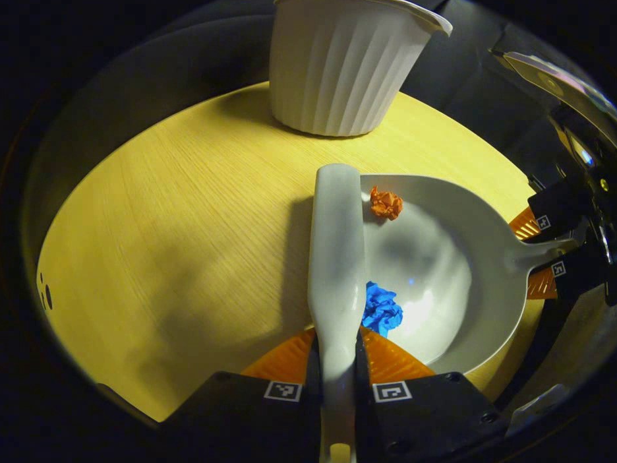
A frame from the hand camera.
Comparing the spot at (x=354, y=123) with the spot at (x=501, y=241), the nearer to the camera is the spot at (x=501, y=241).
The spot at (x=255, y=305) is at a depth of 5.8 in.
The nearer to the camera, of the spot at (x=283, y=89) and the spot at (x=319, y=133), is the spot at (x=283, y=89).
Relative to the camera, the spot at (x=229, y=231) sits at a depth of 7.0 in.
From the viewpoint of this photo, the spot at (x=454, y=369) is 3.9 in away.
